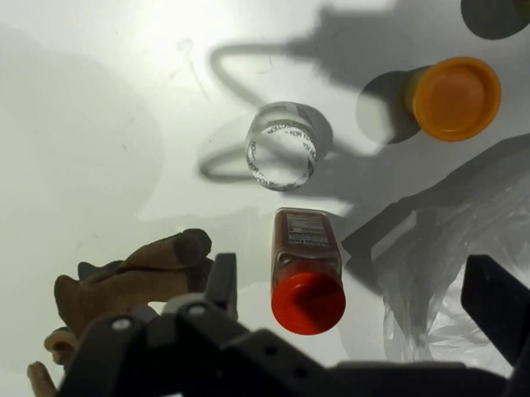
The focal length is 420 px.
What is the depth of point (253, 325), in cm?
38.2
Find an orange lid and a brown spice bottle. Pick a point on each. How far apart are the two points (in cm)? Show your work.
Orange lid: at (458, 87), depth ≈ 25.6 cm
Brown spice bottle: at (309, 301), depth ≈ 24.3 cm
Gap across the image ≈ 15.6 cm
Depth gap = 25.6 - 24.3 = 1.3 cm
Straight-line distance = √(gap across the image² + depth gap²) = √(15.6² + 1.3²) = 15.7 cm
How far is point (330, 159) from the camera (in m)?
0.327
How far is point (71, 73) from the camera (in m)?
0.309
